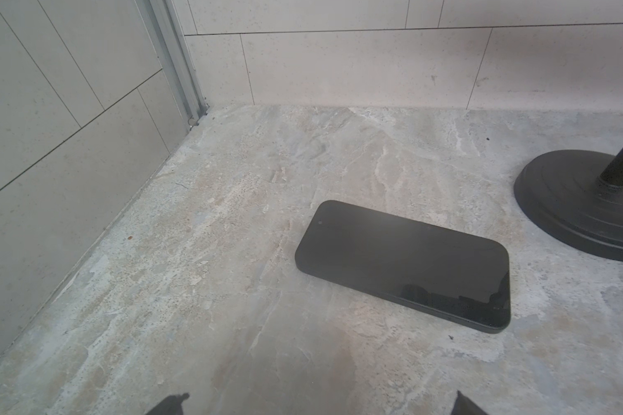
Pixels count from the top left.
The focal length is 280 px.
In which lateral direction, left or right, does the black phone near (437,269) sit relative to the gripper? right
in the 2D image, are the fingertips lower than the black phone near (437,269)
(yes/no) Yes
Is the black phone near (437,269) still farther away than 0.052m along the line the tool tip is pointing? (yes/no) Yes
